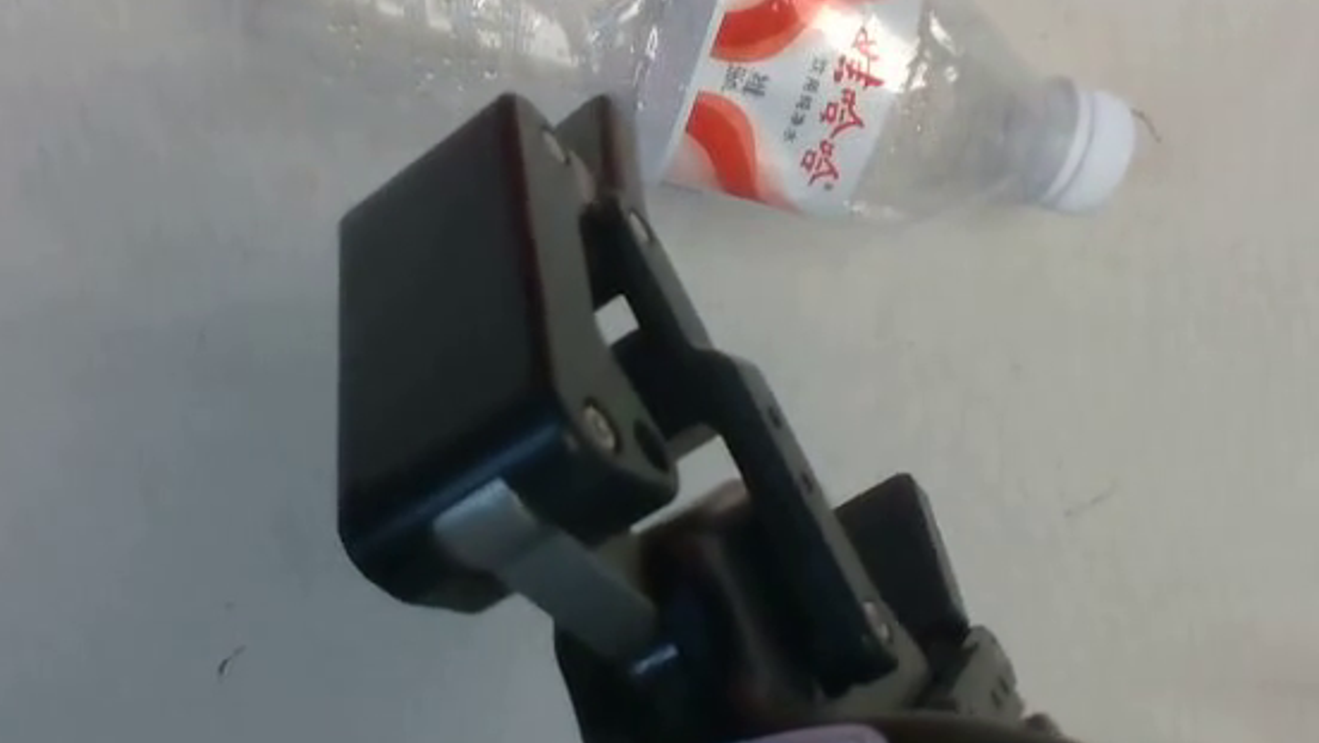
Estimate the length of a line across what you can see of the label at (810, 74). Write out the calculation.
True size ≈ 4.6 cm
Opposite edges: (711, 43), (895, 102)
Apparent size = √((895 − 711)² + (102 − 43)²) = 193 px
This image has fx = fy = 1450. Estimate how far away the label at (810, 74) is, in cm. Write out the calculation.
Depth = focal length × true size / apparent size = 1450 × 4.6 / 193 = 34.6 cm
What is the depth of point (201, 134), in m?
0.404
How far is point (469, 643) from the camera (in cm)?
51.7
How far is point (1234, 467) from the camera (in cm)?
48.3
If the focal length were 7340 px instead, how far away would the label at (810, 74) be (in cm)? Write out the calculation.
Depth = focal length × true size / apparent size = 7340 × 4.6 / 193 = 174.9 cm
